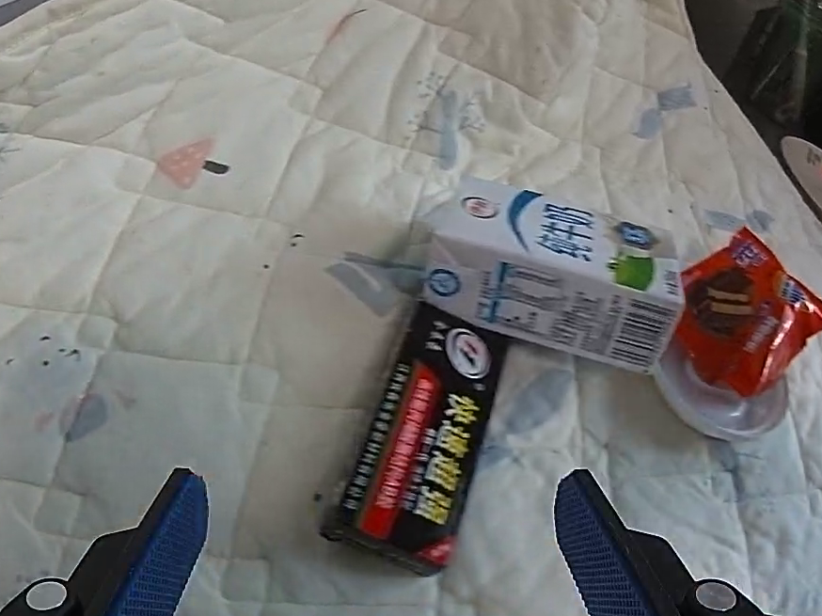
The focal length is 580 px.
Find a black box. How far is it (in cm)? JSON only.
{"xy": [420, 439], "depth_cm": 20.8}
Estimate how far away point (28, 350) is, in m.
0.211
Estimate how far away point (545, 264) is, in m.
0.221
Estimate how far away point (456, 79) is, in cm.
31.9
